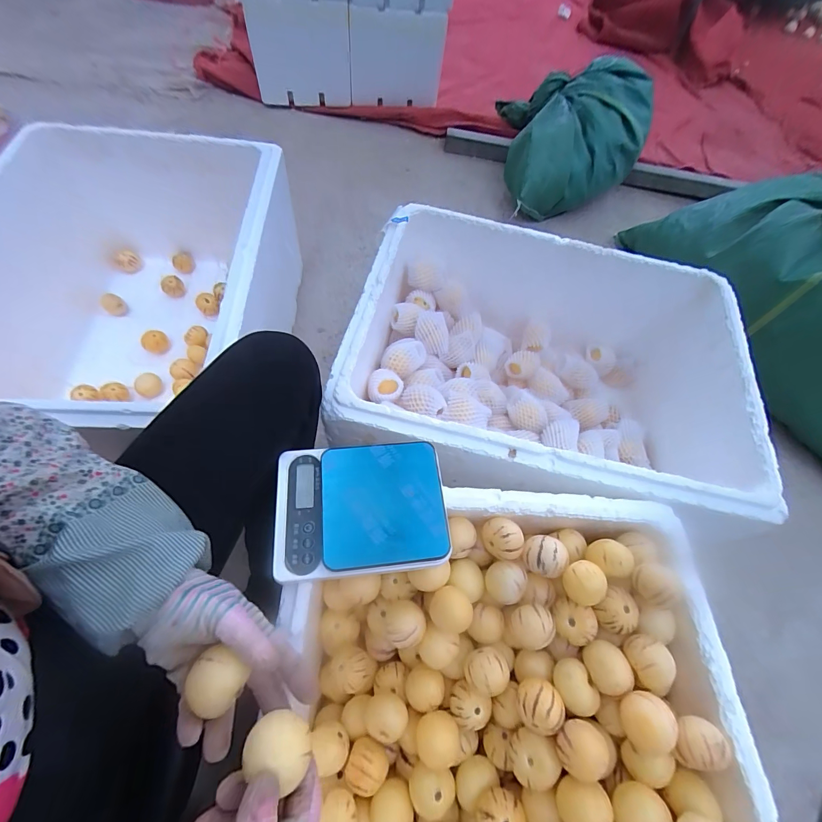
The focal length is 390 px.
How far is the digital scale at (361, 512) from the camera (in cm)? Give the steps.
Edge pixels: (275, 515), (447, 515)
Actual size ≈ 17.2 cm
Size in pixels = 447 - 275 = 172 px
Depth = focal length × actual size / size in pixels = 390 × 17.2 / 172 = 39.0 cm
